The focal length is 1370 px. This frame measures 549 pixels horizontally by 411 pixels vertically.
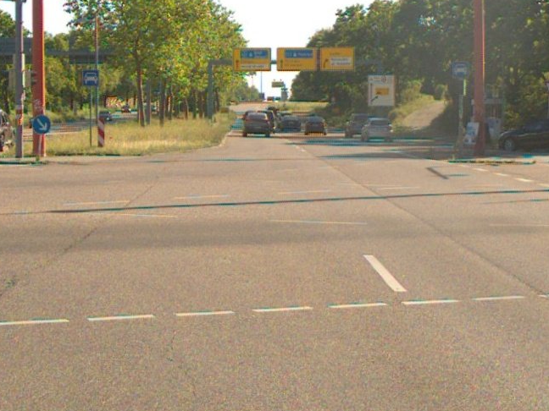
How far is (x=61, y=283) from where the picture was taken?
12.6m

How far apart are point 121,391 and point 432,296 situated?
190 inches

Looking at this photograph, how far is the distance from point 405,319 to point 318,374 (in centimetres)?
247

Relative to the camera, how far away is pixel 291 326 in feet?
34.2

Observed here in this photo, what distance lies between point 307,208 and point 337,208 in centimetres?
57

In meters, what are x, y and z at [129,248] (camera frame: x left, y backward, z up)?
(1.69, -15.98, -0.47)

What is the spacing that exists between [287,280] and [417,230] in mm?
5780

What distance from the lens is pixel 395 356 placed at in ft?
29.9

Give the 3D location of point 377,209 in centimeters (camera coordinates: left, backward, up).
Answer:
(-168, -2250, -5)

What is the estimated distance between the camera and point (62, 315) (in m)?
10.9

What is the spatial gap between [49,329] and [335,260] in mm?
5307

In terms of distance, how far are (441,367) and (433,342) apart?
884 millimetres

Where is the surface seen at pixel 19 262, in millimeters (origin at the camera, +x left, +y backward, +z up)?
(2684, -14398, -568)

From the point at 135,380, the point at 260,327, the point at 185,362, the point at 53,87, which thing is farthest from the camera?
the point at 53,87

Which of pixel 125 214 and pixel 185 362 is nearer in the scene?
pixel 185 362

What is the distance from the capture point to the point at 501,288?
1267 centimetres

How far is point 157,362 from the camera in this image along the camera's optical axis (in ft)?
29.3

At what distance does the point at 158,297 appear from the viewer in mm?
11865

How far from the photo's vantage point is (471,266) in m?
14.4

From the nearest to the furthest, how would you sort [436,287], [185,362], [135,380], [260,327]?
[135,380] < [185,362] < [260,327] < [436,287]

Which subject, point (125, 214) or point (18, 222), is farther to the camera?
point (125, 214)

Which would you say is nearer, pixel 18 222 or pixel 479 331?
pixel 479 331

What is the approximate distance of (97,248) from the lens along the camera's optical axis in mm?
15920
